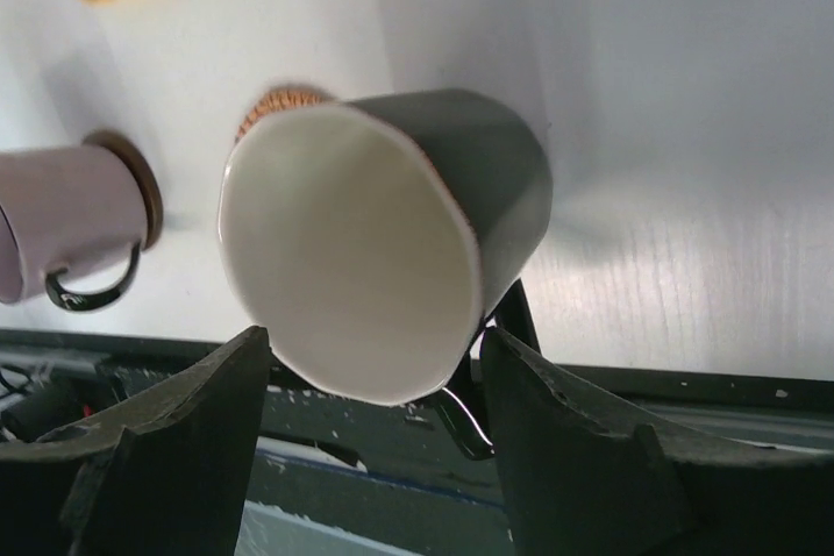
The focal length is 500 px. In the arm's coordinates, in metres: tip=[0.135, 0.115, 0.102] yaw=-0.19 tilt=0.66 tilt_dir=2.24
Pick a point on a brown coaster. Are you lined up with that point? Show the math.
Brown coaster: pixel (104, 137)
Spot straight below the gripper: (487, 227)
Gap right in the image ≈ -0.277 m
Gap up in the image ≈ 0.010 m
Image right, in the arm's axes = (cos(yaw), sin(yaw)) = (cos(-0.19), sin(-0.19)) = (0.982, -0.189)
Image up, in the arm's axes = (-sin(yaw), cos(yaw)) = (0.189, 0.982)
Move = gap right * image right + gap up * image up = -0.277 * (0.982, -0.189) + 0.010 * (0.189, 0.982) = (-0.270, 0.062) m
Target = tip + move = (0.135, 0.115) + (-0.270, 0.062) = (-0.135, 0.177) m
Length of the move = sqrt((-0.270)^2 + 0.062^2) = 0.277 m
Lined up (within 0.02 m)? 0.277 >= 0.02, so no
